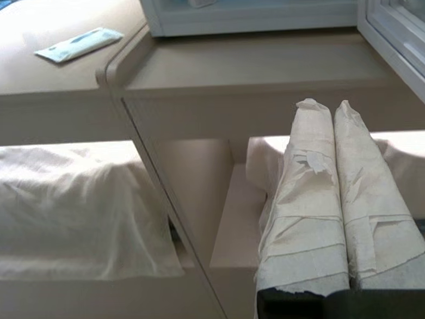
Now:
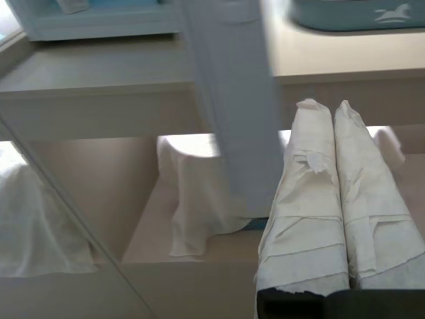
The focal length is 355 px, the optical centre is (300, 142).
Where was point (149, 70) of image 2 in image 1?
[297, 67]
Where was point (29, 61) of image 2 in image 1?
[153, 57]
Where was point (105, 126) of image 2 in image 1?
[241, 125]
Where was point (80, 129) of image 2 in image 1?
[212, 128]
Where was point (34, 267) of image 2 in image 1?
[119, 270]
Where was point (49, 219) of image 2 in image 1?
[138, 221]
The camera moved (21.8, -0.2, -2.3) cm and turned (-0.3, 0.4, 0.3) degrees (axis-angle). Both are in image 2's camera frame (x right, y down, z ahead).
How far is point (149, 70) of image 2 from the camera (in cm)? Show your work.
In image 1: (297, 67)
Lens distortion: small
Without the rotation = (297, 67) rotated by (0.3, -0.4, -0.3) degrees = (294, 65)
Parallax in x = 294 − 149 = 145 px
Pixels from centre = 294 − 300 = -6 px
Depth = (focal length × move right − pixels from centre × move ahead) ÷ parallax = (355 × 21.8 − (-6) × (-2.3)) ÷ 145 = (7739 − 13.8) ÷ 145 = 7725.2 ÷ 145 = 53.3 cm
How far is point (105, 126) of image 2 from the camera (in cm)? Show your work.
In image 1: (241, 125)
Lens distortion: small
Without the rotation = (241, 125) rotated by (0.3, -0.4, -0.3) degrees = (238, 123)
Parallax in x = 238 − 105 = 133 px
Pixels from centre = 238 − 300 = -62 px
Depth = (focal length × move right − pixels from centre × move ahead) ÷ parallax = (355 × 21.8 − (-62) × (-2.3)) ÷ 133 = (7739 − 142.6) ÷ 133 = 7596.4 ÷ 133 = 57.1 cm
